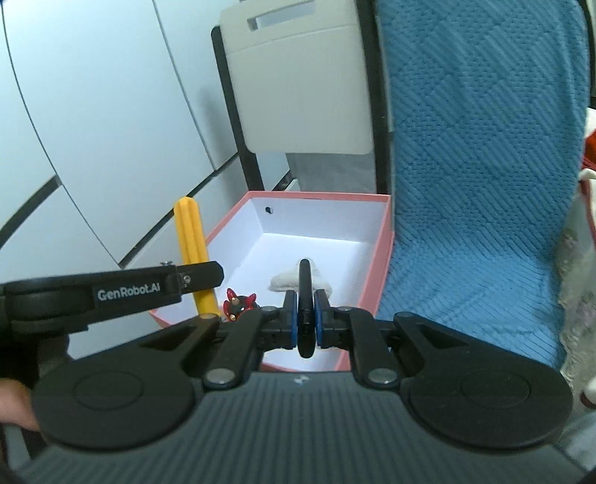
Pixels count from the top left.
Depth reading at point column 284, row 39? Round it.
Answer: 0.37 m
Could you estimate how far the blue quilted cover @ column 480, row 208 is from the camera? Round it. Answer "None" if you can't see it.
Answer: 0.38 m
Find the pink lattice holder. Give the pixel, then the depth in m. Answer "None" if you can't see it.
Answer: None
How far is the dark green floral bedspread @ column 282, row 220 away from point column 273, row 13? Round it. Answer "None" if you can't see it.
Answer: None
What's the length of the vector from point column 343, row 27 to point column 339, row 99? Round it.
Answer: 0.12 m
